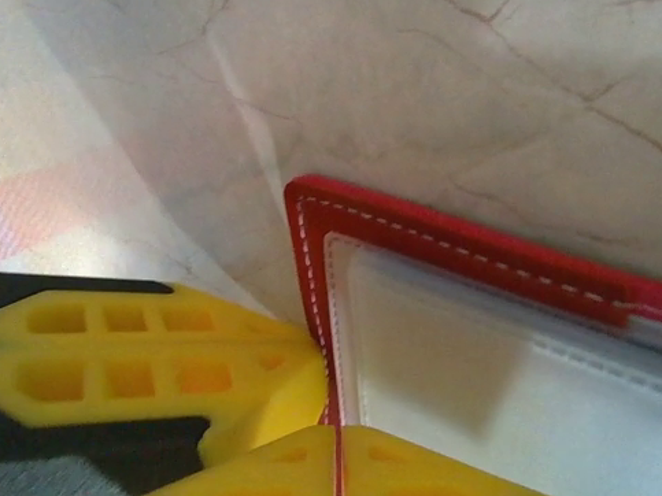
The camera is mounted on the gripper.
Prompt: Give the 3D distance separating the point at (x=174, y=224) and the point at (x=502, y=354). Roughly is fine.
Response: They're about 4 in apart.

Prompt: I'm trying to figure out if the point at (x=431, y=304) or the point at (x=209, y=208) is closer to the camera. Which?
Response: The point at (x=431, y=304) is closer to the camera.

Prompt: Estimate the real-world distance between the stacked pockets located at (x=500, y=400) and the point at (x=647, y=351). Roughly is fine.
Response: Around 1 in, point to point.

Prompt: am i right that the point at (x=174, y=224) is further from camera than the point at (x=502, y=354)
Write 1 for yes and 0 for no.
Response: 1

Prompt: distance camera the stacked pockets located at (x=500, y=400)
Roughly is fine.
Response: Estimated at 3 in.

Prompt: What is the distance between the camera and the point at (x=178, y=254)? Roughly is fine.
Response: I'd estimate 6 in.

Prompt: What is the distance between the camera and the point at (x=529, y=325)? Roughly is fine.
Response: 3 in.

